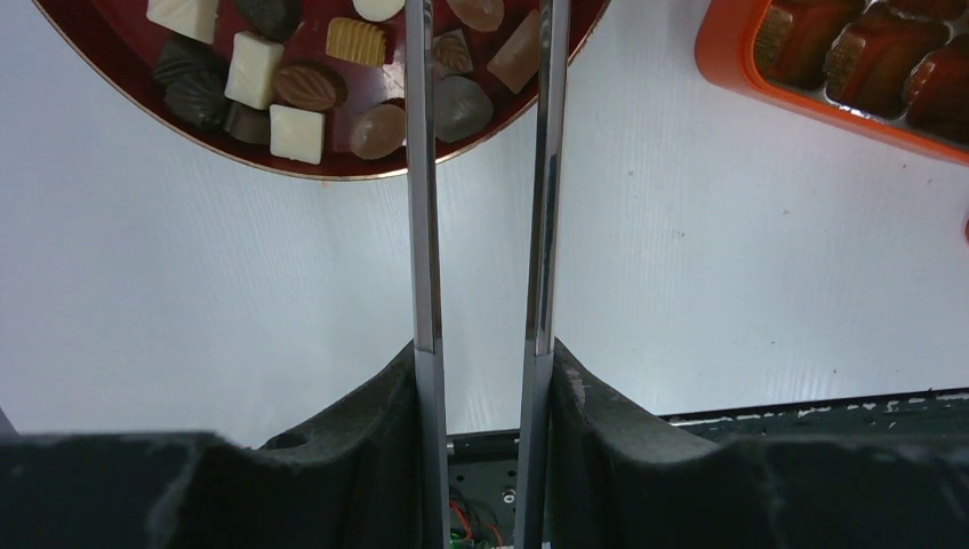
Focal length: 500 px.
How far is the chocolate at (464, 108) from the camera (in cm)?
25.0
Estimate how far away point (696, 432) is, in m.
0.38
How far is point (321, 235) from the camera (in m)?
0.31
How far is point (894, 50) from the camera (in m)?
0.23
